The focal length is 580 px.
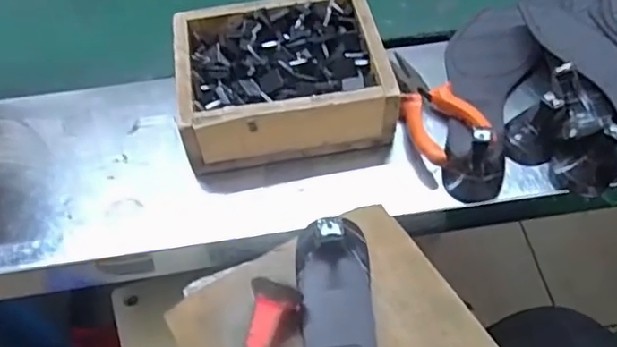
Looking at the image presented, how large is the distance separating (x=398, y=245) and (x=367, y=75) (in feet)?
0.552

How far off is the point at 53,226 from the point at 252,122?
0.625 feet

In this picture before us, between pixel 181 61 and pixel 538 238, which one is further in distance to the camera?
pixel 538 238

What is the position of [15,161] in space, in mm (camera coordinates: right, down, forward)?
(-264, -11, 518)

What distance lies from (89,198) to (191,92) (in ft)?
0.423

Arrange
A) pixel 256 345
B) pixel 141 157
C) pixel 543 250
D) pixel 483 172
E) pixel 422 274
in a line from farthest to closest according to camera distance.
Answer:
pixel 543 250, pixel 141 157, pixel 483 172, pixel 422 274, pixel 256 345

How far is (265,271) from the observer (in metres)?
0.407

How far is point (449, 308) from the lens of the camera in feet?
1.282

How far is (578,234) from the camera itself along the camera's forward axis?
1.316 m

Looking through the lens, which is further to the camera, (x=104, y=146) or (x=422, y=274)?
(x=104, y=146)

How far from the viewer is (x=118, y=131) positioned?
0.538 meters

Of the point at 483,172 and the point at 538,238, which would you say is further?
the point at 538,238

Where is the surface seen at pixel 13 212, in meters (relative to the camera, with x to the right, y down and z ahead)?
(-0.254, 0.034, 0.492)

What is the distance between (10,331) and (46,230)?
677mm

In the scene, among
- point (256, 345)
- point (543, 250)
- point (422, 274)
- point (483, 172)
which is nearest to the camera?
point (256, 345)

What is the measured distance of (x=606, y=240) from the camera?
1.283 meters

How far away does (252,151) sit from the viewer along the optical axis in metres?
0.486

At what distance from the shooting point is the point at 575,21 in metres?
0.569

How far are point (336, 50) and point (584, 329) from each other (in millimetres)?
335

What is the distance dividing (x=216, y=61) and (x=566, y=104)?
29.7 centimetres

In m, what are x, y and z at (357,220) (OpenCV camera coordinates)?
(0.037, 0.035, 0.428)

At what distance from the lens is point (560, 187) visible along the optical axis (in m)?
0.481

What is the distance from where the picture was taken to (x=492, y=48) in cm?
57.3
